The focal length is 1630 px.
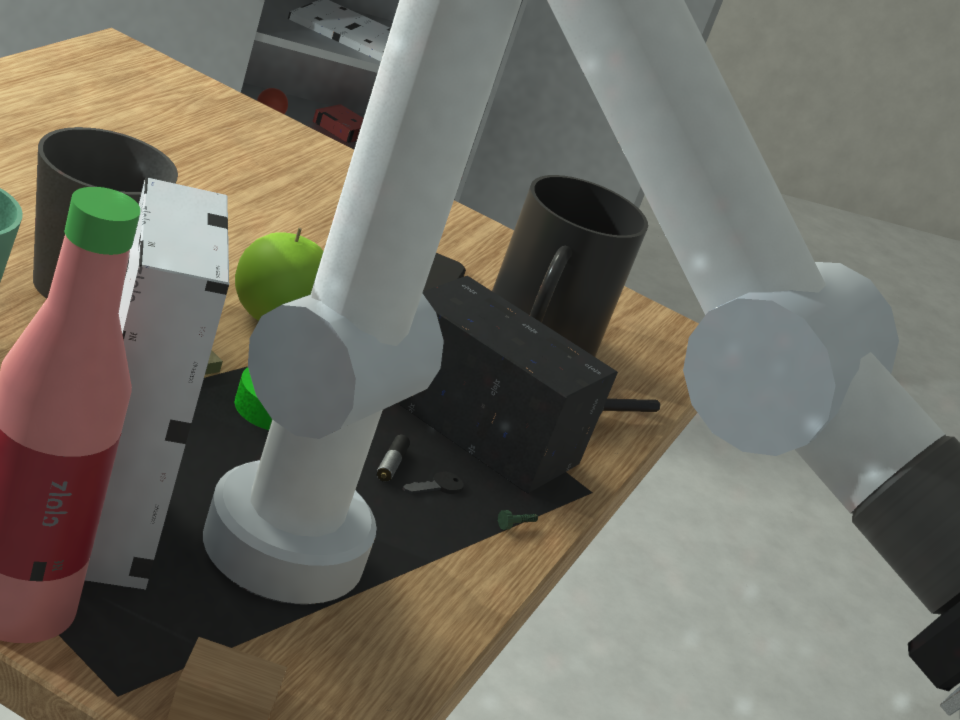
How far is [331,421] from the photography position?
826 millimetres

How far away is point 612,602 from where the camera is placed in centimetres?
239.8

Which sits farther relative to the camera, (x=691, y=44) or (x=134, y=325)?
(x=134, y=325)

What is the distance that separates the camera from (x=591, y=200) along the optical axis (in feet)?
4.07

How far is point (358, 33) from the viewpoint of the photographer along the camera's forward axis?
2878 millimetres

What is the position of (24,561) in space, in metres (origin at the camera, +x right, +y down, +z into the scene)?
(-0.216, 0.096, 0.775)

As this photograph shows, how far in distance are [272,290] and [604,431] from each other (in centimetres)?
25.4

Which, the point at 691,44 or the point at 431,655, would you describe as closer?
the point at 691,44

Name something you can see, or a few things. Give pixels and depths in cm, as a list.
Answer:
- mug (571,257): 116.9 cm
- bottle (63,420): 73.6 cm

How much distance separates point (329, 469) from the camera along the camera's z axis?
866mm

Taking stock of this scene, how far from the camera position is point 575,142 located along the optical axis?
8.812 feet

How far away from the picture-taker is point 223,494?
0.90 meters

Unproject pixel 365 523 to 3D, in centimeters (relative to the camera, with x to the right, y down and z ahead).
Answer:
(-6.4, 9.1, 91.4)

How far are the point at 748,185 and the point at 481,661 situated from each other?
1.104 feet

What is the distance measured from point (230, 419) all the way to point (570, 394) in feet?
0.70

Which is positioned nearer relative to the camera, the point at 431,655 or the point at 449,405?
the point at 431,655

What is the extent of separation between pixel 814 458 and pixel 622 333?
58.9 cm

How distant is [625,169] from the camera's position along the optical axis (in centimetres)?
258.5
